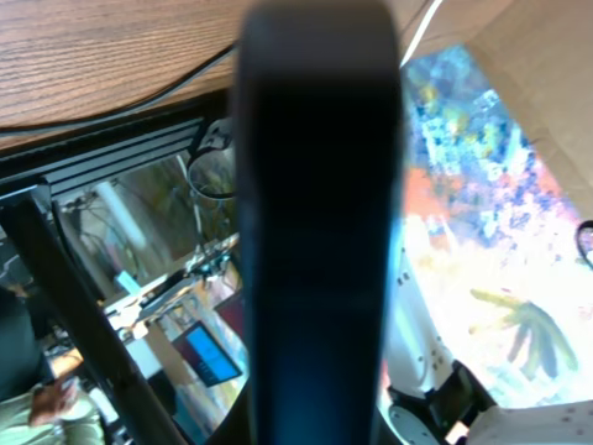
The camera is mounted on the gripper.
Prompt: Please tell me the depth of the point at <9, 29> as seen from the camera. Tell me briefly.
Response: From where the picture was taken, the point at <9, 29> is about 188 millimeters away.

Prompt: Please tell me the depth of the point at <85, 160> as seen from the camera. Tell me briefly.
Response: From where the picture was taken, the point at <85, 160> is about 299 millimeters away.

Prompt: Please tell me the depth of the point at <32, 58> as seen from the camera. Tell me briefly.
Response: From where the picture was taken, the point at <32, 58> is about 210 millimeters away.

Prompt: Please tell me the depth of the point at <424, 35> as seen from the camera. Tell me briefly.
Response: From where the picture was taken, the point at <424, 35> is about 560 millimeters away.

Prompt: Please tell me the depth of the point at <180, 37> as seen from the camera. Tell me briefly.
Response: From where the picture was taken, the point at <180, 37> is about 263 millimeters away.

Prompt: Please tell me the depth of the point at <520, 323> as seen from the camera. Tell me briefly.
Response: From where the picture was taken, the point at <520, 323> is about 982 millimeters away.

